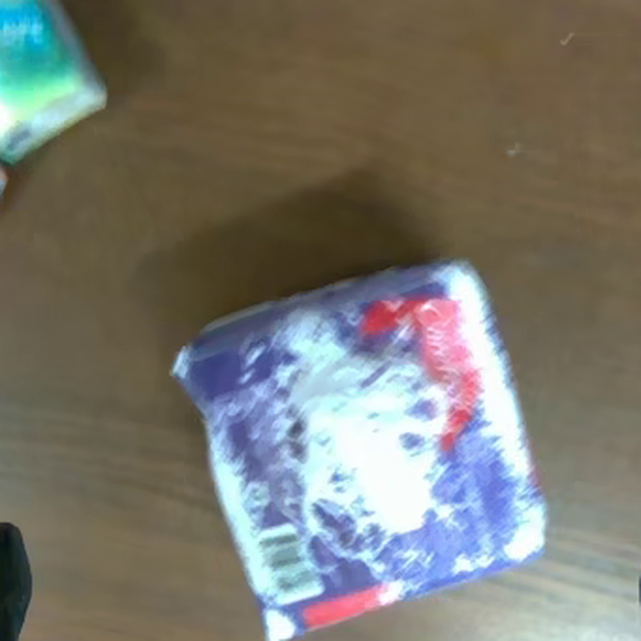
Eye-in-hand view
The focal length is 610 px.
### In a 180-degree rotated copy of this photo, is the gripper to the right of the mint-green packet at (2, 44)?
No

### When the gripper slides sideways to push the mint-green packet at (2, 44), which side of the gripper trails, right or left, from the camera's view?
Right

